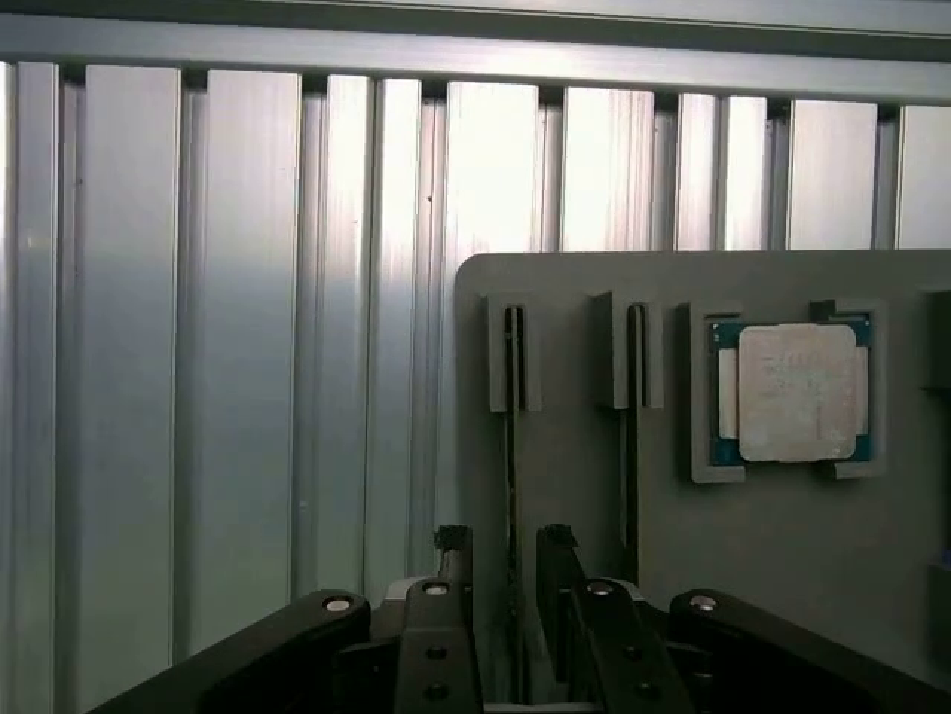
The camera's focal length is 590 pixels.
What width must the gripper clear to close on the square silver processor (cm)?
The width across the square silver processor works out to 3.8 centimeters.
